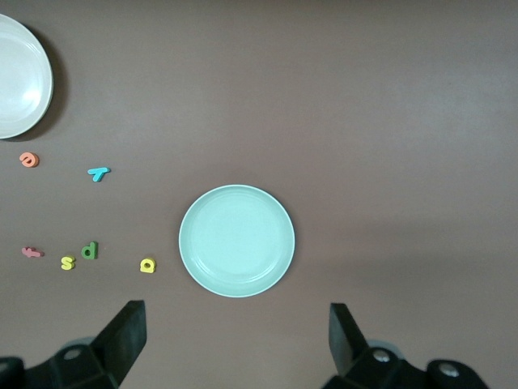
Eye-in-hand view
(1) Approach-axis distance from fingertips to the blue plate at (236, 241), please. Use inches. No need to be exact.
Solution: 15 in
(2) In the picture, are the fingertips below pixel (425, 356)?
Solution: no
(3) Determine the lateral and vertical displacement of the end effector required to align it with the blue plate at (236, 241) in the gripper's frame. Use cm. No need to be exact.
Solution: left by 3 cm / down by 7 cm
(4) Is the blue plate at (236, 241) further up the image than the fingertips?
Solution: yes
